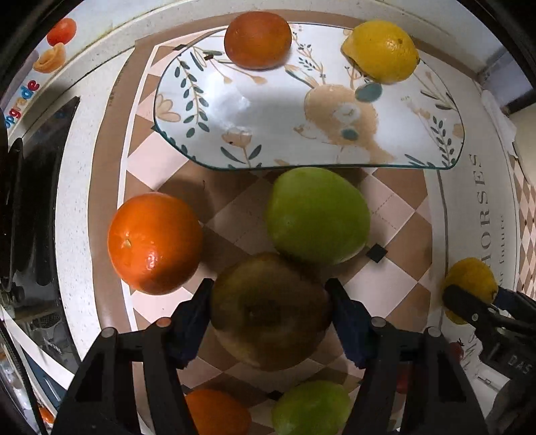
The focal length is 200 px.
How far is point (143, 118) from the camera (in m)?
0.143
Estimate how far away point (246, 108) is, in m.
0.134
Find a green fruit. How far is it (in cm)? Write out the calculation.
Pixel: (317, 216)
Opposite edges: (304, 261), (333, 172)
Span in pixels = sqrt((333 - 304)^2 + (261 - 172)^2) = 94 px
Real span: about 4.6 cm
Depth = focal length * real span / span in pixels = 200 * 4.6 / 94 = 9.8 cm
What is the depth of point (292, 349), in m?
0.083
